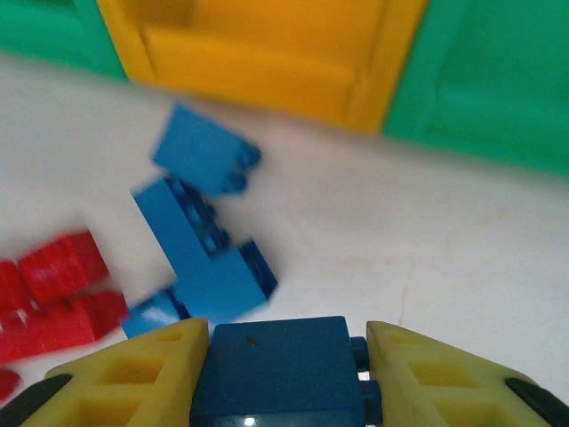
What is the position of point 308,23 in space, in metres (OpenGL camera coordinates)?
(0.013, 0.098, -0.179)

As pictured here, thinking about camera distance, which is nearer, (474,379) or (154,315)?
(474,379)

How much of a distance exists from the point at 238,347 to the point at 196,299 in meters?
0.088

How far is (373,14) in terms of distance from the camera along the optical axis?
173mm

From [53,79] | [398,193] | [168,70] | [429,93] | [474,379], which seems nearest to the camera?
[474,379]

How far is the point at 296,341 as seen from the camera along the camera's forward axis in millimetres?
88

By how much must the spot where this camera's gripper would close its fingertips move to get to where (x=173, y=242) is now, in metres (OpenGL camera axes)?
(-0.054, 0.020, -0.075)

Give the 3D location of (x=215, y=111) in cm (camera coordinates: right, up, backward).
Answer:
(-3.7, 5.6, -19.3)

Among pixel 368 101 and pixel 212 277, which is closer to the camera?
pixel 368 101

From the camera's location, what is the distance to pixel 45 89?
0.208 metres

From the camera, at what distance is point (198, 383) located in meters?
0.078

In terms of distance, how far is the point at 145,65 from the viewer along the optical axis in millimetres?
155

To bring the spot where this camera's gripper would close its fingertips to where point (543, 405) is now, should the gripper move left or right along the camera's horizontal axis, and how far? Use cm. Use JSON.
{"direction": "right", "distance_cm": 4.1}

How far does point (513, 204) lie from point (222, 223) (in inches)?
5.96

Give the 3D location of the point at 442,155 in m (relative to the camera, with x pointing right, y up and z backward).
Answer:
(0.081, 0.030, -0.177)

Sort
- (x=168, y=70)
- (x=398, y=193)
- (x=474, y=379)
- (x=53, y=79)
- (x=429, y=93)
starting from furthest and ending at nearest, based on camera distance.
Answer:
(x=53, y=79) > (x=398, y=193) > (x=168, y=70) > (x=429, y=93) > (x=474, y=379)

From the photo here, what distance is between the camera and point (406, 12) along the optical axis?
0.109 metres

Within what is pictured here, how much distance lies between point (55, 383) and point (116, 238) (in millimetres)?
159

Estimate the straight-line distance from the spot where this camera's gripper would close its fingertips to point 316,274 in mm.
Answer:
99

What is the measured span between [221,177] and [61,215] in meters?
0.120

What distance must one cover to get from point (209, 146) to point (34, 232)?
0.139 m

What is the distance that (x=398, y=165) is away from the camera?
7.10 inches

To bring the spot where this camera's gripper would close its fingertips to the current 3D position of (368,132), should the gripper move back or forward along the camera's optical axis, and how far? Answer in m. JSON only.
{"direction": "forward", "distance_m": 0.056}

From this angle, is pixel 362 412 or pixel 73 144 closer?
pixel 362 412

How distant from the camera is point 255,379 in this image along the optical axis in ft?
0.255

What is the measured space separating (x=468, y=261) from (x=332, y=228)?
0.233 ft

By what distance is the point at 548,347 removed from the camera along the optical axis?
0.176 metres
